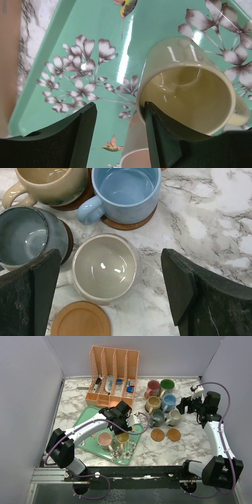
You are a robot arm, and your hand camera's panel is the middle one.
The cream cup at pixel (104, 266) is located 17.6 cm from the end effector's fingertips.
